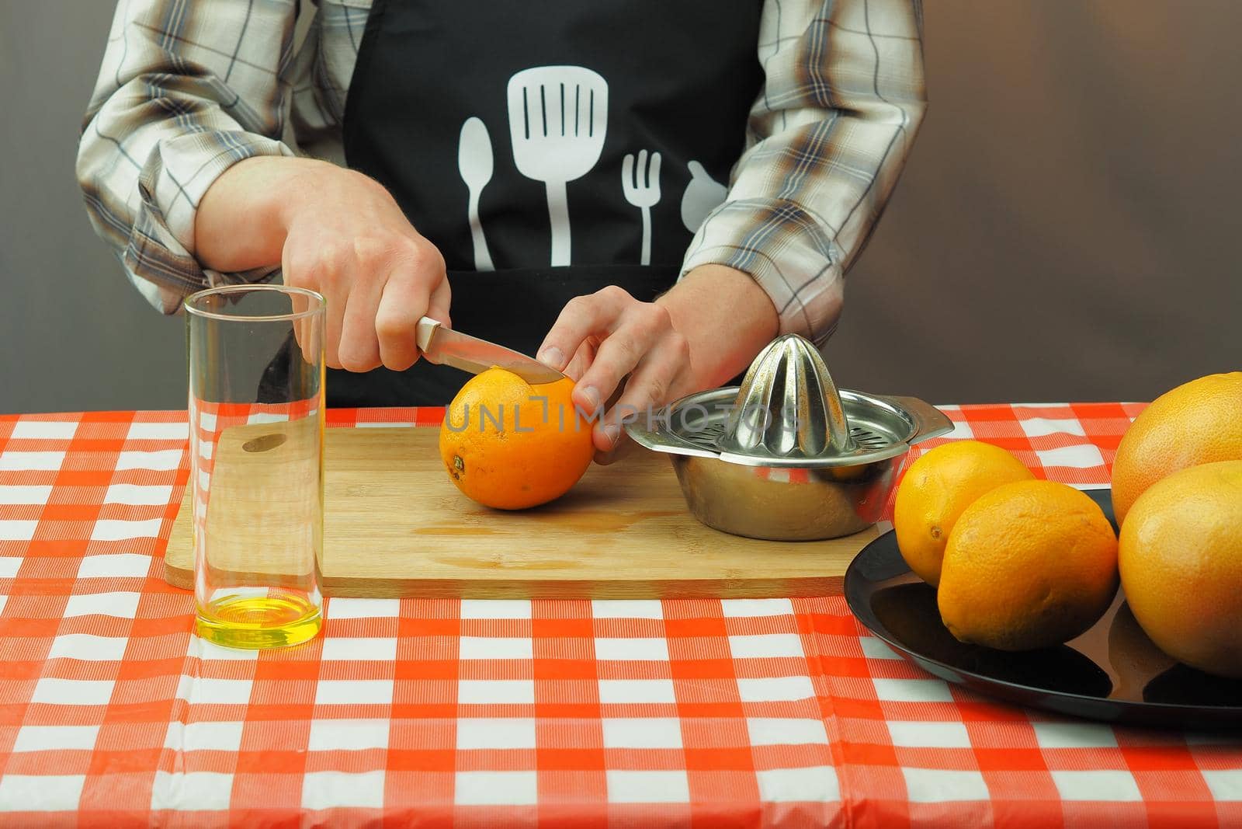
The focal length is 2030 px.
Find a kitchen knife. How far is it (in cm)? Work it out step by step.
Location: (478, 353)
Endpoints: (418, 336), (564, 378)
Apparent span = √((564 - 418)² + (378 - 336)²) = 152 px
Physical span ≈ 8.0 cm
Depth = focal length × physical span / apparent span = 2030 × 8.0 / 152 = 106.8 cm
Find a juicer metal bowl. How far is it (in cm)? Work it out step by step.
Location: (788, 449)
Endpoints: (636, 441), (952, 426)
Apparent span = √((952 - 636)² + (441 - 426)²) = 316 px
Physical span ≈ 15.8 cm
Depth = focal length × physical span / apparent span = 2030 × 15.8 / 316 = 101.5 cm
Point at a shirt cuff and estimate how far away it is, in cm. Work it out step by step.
Location: (179, 213)
Endpoints: (152, 301), (216, 130)
Apparent span = √((216 - 152)² + (301 - 130)²) = 183 px
Physical span ≈ 11.1 cm
Depth = focal length × physical span / apparent span = 2030 × 11.1 / 183 = 123.1 cm
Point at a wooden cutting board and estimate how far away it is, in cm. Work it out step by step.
Location: (507, 547)
Endpoints: (184, 503), (844, 567)
Apparent span = √((844 - 184)² + (567 - 503)²) = 663 px
Physical span ≈ 32.6 cm
Depth = focal length × physical span / apparent span = 2030 × 32.6 / 663 = 99.8 cm
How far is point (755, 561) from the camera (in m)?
0.980
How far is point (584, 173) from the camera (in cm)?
133.7
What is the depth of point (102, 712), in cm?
85.1
